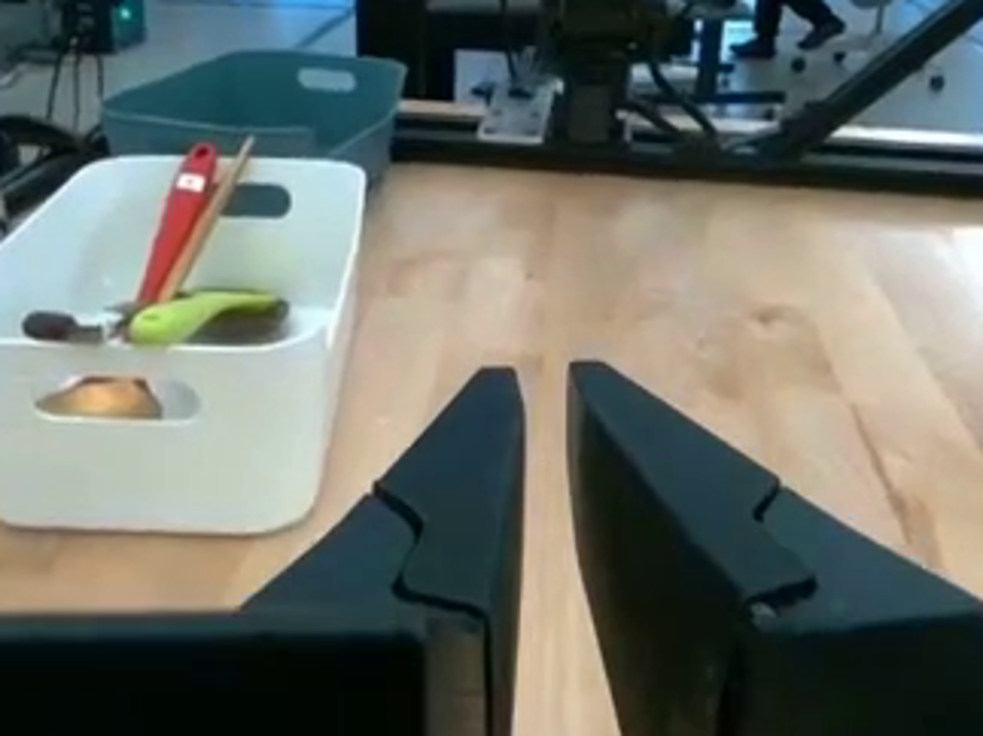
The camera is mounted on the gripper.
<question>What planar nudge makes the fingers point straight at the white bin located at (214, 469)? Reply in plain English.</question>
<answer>I'd say 9.0 cm left and 13.9 cm down.</answer>
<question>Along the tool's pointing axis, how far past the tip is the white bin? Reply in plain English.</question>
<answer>Close to 19.5 cm.</answer>
